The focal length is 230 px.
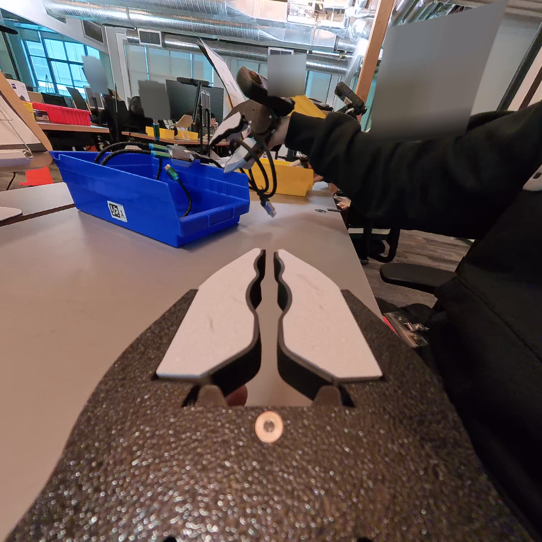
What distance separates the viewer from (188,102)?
4142mm

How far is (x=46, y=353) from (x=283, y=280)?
8.56 inches

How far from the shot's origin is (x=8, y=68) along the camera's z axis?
467.1 cm

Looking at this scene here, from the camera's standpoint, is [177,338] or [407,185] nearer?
[177,338]

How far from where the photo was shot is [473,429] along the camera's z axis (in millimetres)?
215

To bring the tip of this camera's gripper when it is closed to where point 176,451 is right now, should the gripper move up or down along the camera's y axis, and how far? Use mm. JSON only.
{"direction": "down", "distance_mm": 47}

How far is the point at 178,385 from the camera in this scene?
0.06 meters

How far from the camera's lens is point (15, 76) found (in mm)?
4709

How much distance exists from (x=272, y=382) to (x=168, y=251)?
264 millimetres

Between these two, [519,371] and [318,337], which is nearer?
[318,337]

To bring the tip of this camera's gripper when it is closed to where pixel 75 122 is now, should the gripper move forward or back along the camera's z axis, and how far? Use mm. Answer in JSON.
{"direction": "forward", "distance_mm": 1604}

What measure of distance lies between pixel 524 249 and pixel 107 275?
473mm

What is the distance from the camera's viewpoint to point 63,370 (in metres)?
0.17

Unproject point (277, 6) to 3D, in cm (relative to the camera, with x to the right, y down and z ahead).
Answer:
(11.4, -496.9, 426.5)

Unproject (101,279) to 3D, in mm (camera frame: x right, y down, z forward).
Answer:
(-206, 11, 276)

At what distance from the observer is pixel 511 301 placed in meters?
0.23

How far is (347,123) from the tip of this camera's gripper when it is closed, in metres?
0.43

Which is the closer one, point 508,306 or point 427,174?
point 508,306

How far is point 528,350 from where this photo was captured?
0.20 meters

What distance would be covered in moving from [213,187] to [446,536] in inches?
22.00

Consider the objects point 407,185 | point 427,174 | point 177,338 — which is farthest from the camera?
point 407,185

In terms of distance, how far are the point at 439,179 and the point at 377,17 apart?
4.21m

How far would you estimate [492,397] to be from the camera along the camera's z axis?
0.21 metres

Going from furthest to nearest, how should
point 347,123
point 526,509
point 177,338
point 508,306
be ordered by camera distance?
point 347,123 > point 508,306 > point 526,509 > point 177,338

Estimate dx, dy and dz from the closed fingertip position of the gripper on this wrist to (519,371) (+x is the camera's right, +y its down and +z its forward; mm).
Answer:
(212, 96, 51)

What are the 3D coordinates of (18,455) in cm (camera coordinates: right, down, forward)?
(-14.5, 10.6, 13.0)

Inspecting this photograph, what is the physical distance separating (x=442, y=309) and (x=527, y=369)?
6.43 inches
